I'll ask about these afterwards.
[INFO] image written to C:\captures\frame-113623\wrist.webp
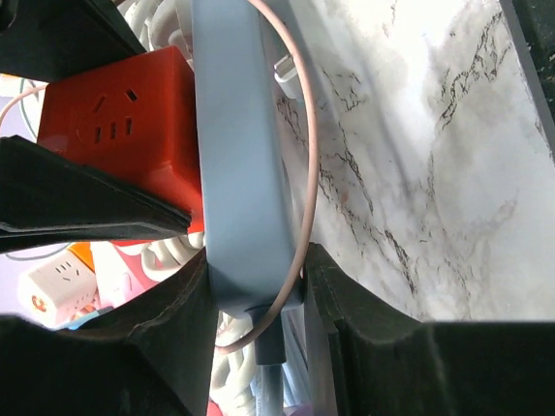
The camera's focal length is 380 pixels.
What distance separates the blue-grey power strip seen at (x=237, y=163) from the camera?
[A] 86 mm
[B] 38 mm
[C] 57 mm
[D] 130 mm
[D]
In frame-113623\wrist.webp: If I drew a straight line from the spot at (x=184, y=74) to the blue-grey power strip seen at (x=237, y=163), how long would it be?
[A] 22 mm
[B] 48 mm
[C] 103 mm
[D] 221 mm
[B]
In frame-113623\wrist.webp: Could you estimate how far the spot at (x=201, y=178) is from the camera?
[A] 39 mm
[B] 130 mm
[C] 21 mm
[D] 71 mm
[B]
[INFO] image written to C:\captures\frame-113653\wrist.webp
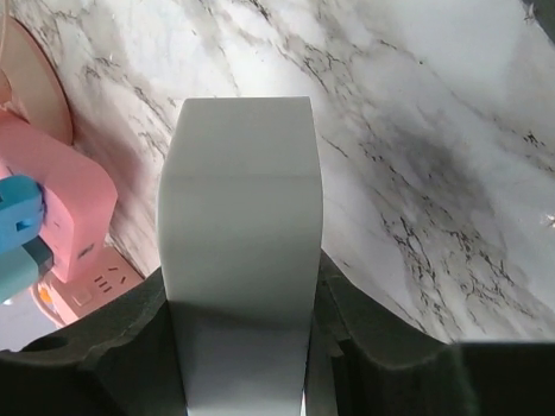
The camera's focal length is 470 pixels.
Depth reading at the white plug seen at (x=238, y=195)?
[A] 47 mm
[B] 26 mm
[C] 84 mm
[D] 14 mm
[C]
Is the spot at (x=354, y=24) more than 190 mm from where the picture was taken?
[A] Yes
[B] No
[B]
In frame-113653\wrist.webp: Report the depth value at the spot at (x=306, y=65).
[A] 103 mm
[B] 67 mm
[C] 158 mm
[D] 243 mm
[C]
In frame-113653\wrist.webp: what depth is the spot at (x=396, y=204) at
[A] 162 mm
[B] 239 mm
[A]
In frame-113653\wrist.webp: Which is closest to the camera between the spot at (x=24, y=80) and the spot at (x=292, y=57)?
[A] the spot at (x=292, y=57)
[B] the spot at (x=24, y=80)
[A]
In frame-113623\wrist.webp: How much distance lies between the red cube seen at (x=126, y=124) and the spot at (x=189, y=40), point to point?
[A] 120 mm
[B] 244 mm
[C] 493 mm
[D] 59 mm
[D]
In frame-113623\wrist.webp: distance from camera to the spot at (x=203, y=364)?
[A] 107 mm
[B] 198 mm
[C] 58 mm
[A]
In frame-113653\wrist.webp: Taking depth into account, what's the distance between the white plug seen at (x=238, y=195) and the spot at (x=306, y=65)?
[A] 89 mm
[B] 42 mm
[A]
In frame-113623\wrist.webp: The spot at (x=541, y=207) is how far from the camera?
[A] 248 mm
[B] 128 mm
[B]
